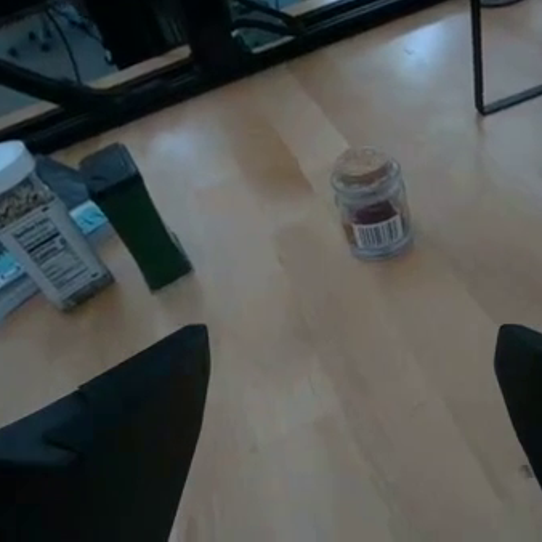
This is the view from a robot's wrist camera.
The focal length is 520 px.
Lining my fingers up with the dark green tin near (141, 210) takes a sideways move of 0.107 m left.
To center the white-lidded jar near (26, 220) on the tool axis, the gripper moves 0.178 m left and 0.036 m down.
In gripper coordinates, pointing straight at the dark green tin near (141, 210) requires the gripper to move down.
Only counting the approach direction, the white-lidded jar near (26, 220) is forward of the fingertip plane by 0.204 m.
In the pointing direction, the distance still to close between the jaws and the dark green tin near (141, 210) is 0.204 m.
